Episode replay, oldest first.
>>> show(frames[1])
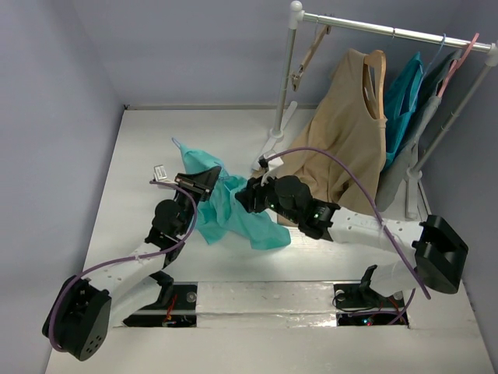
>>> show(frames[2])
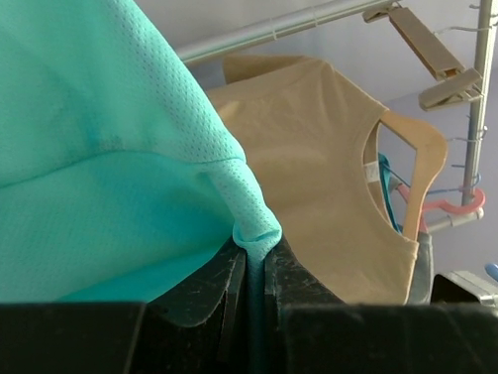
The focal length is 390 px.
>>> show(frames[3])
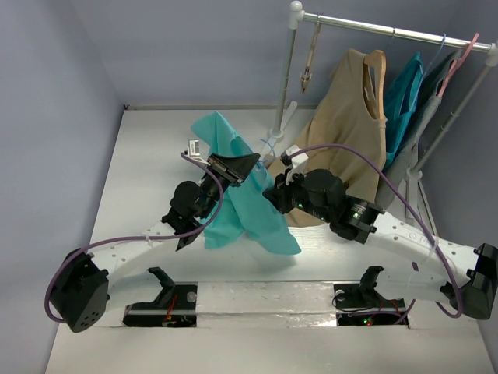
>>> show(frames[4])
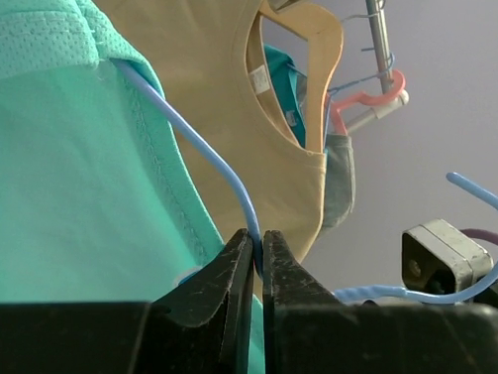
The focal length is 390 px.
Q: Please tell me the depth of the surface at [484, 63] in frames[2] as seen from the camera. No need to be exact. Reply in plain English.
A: Along the camera's viewing axis, the surface at [484, 63] in frames[2] is 46 centimeters out.
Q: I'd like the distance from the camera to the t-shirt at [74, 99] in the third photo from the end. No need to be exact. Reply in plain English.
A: Relative to the camera, the t-shirt at [74, 99] in the third photo from the end sits at a depth of 15 centimeters.
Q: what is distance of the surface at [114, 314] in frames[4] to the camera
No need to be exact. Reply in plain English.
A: The depth of the surface at [114, 314] in frames[4] is 3 centimeters.
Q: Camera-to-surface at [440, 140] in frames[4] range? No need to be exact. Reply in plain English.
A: The estimated depth of the surface at [440, 140] in frames[4] from the camera is 68 centimeters.
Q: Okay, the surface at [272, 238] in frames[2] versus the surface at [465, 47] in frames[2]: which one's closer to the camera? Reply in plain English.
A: Between the surface at [272, 238] in frames[2] and the surface at [465, 47] in frames[2], the one more in the foreground is the surface at [272, 238] in frames[2].
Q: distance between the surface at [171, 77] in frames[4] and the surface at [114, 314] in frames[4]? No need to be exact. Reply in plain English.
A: The 3D distance between the surface at [171, 77] in frames[4] and the surface at [114, 314] in frames[4] comes to 48 centimeters.
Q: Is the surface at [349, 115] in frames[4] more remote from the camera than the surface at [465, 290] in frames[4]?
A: yes
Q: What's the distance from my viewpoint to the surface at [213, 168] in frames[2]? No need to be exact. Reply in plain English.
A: The surface at [213, 168] in frames[2] lies at roughly 12 centimeters from the camera.
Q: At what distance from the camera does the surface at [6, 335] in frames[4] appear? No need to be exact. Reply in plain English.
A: The distance from the camera to the surface at [6, 335] in frames[4] is 3 centimeters.
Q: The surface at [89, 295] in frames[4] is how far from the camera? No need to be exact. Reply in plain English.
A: The scene depth at the surface at [89, 295] in frames[4] is 16 centimeters.
